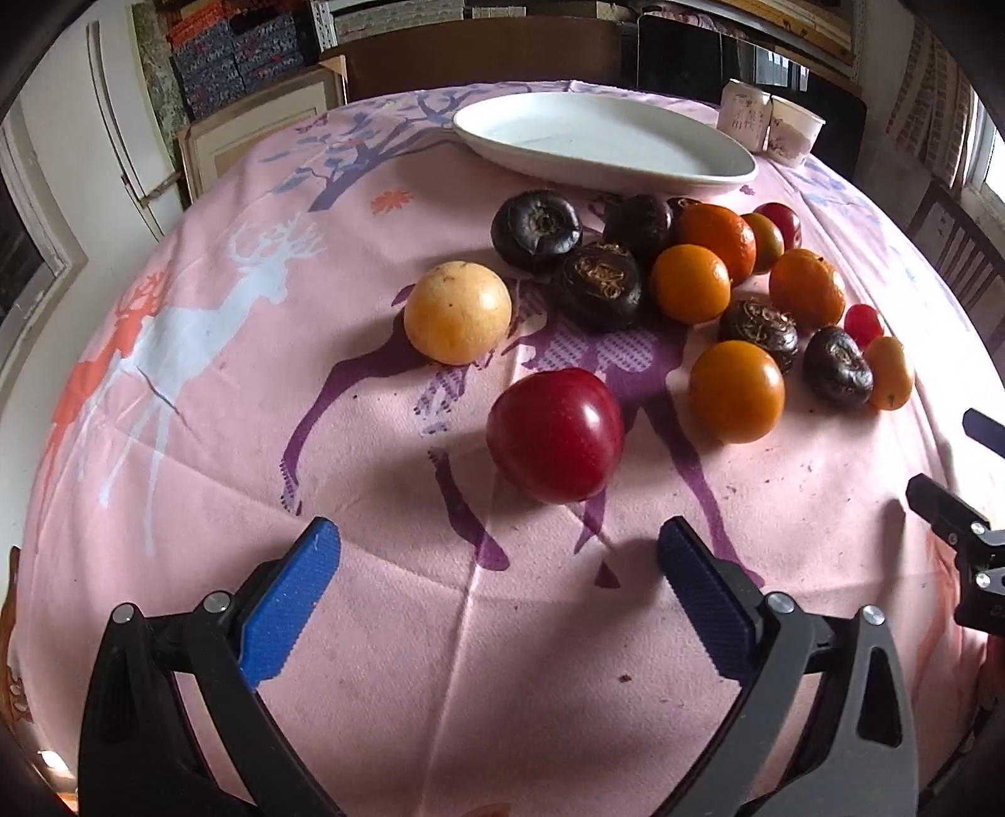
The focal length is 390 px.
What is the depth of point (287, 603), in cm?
7.5
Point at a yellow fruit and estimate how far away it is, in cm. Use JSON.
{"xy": [456, 313], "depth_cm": 13.4}
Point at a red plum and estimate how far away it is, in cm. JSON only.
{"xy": [556, 435], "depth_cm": 9.7}
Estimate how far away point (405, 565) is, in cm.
11.2
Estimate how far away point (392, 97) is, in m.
0.432
